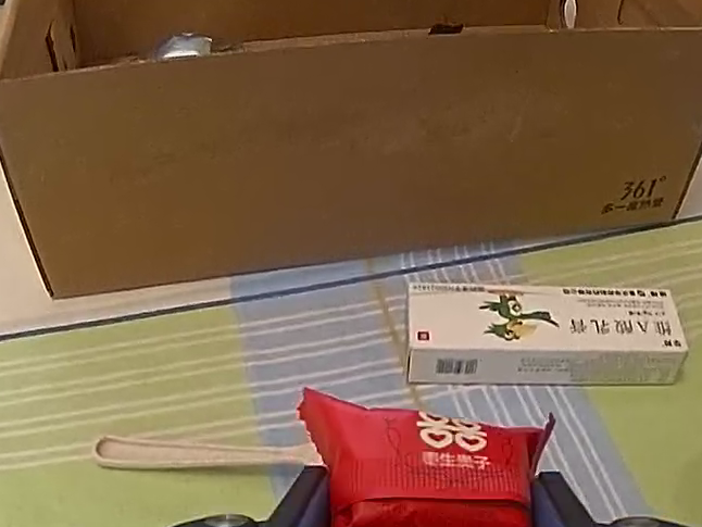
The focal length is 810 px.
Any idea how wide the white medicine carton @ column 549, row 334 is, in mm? around 45mm
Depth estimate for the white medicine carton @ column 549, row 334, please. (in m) around 0.353m
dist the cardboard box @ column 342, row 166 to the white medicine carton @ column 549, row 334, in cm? around 11.6cm
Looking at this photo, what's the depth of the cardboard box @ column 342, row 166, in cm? around 35.3cm
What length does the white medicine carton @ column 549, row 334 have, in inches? around 5.0in
